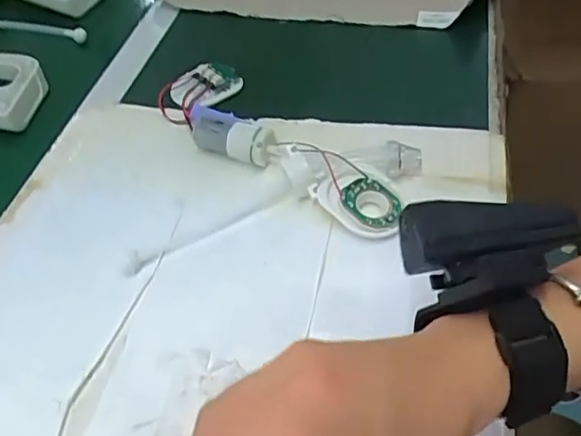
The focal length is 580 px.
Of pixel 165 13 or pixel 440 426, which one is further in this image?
pixel 165 13

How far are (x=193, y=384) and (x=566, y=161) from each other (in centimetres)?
102.5

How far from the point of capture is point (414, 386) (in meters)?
0.223

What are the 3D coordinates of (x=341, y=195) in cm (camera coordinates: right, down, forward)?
(3.3, -1.4, 37.6)

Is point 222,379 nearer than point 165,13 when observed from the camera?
Yes

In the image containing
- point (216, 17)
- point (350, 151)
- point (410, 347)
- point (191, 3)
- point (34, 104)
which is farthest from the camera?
point (191, 3)

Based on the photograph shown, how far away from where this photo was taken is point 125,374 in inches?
12.61

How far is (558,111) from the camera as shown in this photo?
3.369 ft

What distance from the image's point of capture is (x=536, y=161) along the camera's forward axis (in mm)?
1122

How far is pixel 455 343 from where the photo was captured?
241 mm

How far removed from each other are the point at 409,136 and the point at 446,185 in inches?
1.88

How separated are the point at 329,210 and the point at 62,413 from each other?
19.0 centimetres

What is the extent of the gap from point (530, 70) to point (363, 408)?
878 mm

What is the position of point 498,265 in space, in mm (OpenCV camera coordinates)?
(84, 19, 235)

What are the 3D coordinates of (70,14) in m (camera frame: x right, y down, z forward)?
(-0.236, -0.218, 0.624)

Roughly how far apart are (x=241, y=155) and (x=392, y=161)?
105 millimetres

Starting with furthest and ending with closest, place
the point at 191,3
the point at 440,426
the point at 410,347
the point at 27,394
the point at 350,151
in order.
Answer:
the point at 191,3 > the point at 350,151 > the point at 27,394 > the point at 410,347 > the point at 440,426

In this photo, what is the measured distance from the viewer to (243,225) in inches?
14.74

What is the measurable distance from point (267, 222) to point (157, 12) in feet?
1.022

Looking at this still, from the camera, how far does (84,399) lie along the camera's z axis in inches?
12.22

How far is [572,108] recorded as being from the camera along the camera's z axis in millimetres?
1024

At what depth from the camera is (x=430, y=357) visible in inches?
9.50
